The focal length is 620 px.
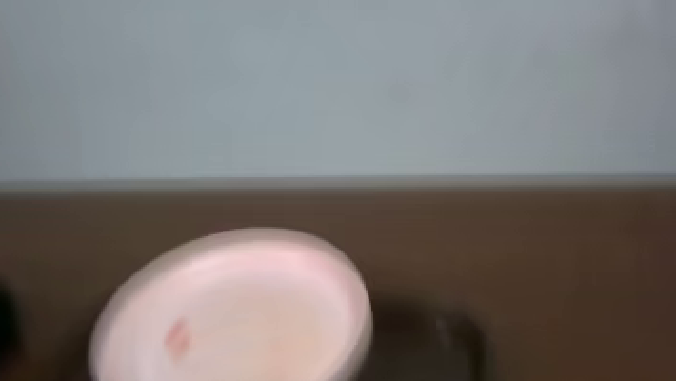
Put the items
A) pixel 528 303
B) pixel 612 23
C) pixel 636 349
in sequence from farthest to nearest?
pixel 612 23 > pixel 528 303 > pixel 636 349

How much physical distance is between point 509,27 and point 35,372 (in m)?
0.502

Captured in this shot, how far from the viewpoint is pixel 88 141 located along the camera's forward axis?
72.4cm

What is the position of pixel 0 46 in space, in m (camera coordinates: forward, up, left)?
(0.692, 0.163, 0.384)

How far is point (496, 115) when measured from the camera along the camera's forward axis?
634mm

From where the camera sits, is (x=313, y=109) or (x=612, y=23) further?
(x=313, y=109)

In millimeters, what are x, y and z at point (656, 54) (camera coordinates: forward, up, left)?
(587, 124, -291)

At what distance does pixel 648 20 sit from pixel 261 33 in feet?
1.189

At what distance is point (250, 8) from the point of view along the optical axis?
2.066 feet

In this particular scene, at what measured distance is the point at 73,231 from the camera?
625 millimetres

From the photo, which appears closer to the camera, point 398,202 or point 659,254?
point 659,254

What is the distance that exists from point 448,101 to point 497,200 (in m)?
0.111

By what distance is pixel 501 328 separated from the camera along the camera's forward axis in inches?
17.17

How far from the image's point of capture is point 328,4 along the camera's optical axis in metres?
0.616

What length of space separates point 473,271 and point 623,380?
15.0cm

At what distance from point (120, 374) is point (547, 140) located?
18.14 inches

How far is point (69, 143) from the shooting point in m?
0.730

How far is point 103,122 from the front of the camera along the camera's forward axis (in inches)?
27.98

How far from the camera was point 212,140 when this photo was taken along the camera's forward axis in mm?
697

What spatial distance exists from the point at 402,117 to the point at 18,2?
43.5 cm

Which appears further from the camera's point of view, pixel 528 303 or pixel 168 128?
pixel 168 128

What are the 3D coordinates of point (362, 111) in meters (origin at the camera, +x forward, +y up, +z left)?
(0.655, 0.082, -0.025)

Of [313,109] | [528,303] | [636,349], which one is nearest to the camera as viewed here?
[636,349]
